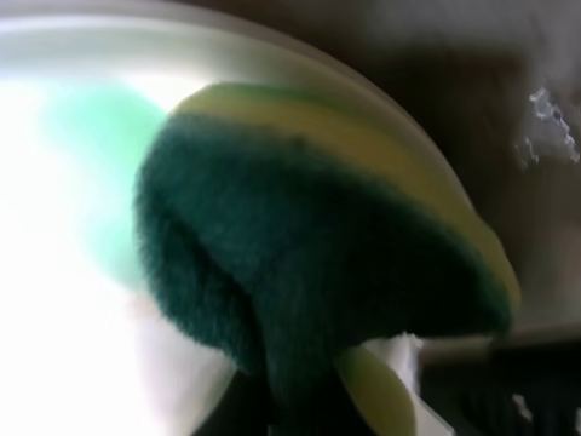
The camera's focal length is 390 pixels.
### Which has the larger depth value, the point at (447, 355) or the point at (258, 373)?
the point at (447, 355)

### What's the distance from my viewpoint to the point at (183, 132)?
about 9.0 cm

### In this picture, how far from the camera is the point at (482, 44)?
about 10.8 cm

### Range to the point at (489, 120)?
about 11.9 cm

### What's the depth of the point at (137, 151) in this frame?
about 9.2 cm

